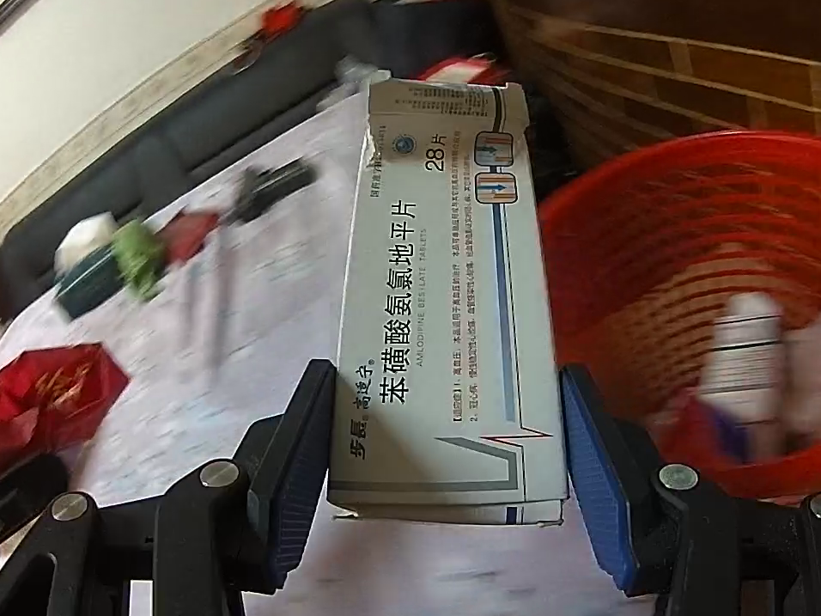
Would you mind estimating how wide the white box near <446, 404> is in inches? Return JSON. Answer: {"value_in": 1.9}
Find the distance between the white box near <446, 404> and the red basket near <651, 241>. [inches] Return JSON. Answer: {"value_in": 8.6}
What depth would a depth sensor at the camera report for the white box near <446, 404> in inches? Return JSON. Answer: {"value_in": 4.3}
